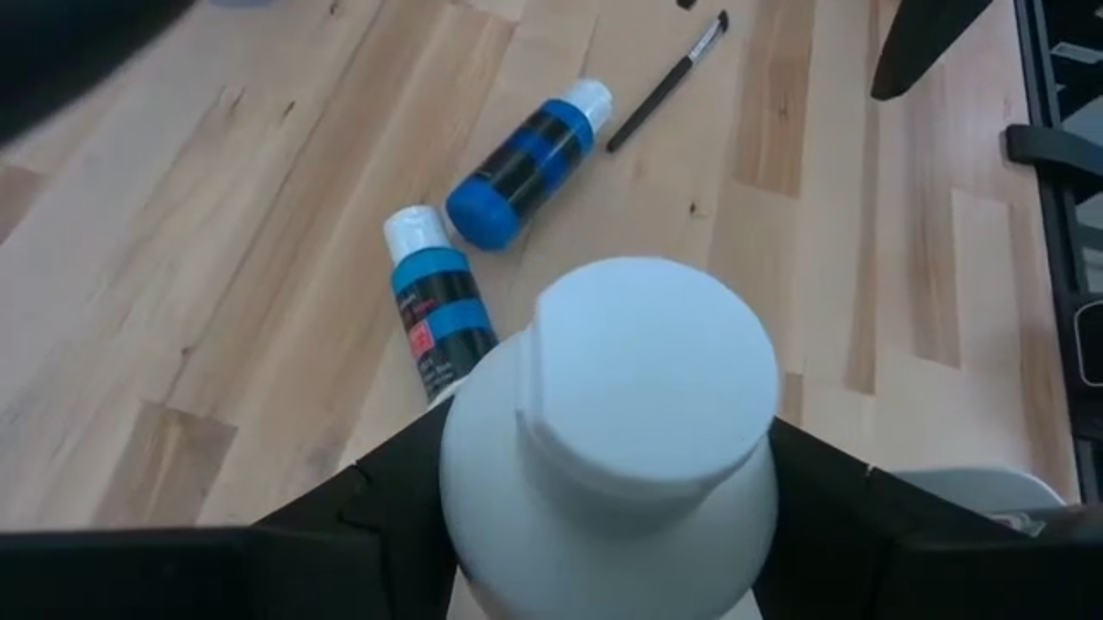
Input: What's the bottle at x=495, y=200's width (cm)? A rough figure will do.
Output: roughly 3 cm
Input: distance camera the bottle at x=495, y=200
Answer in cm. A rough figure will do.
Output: roughly 23 cm
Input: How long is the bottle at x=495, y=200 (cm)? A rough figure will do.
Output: roughly 10 cm
